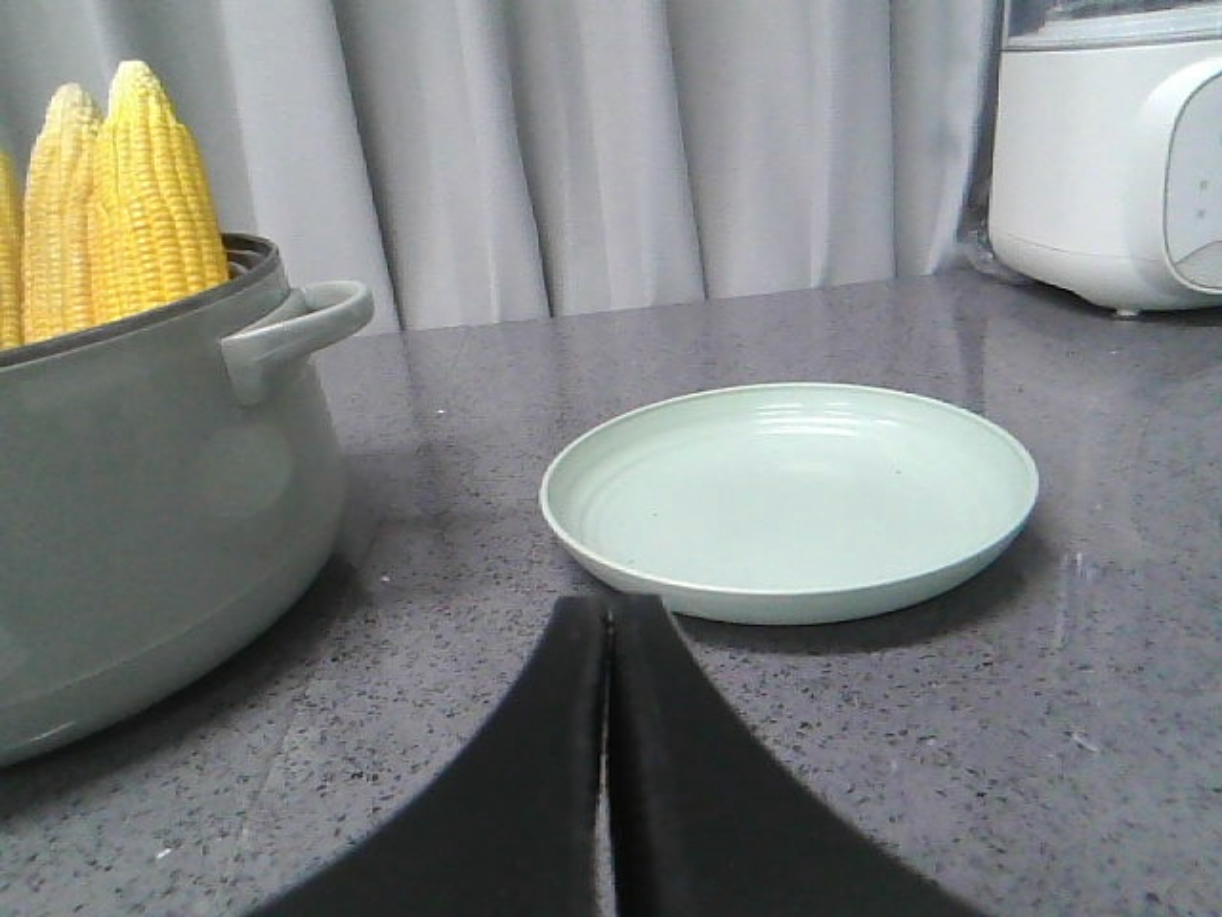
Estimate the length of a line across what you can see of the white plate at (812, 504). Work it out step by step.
Actual size ≈ 18.6 cm
Edge pixels: (543, 504), (1032, 504)
Apparent size = 1032 − 543 = 489 px
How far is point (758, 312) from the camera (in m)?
0.736
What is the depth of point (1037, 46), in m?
0.620
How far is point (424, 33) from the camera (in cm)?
72.3
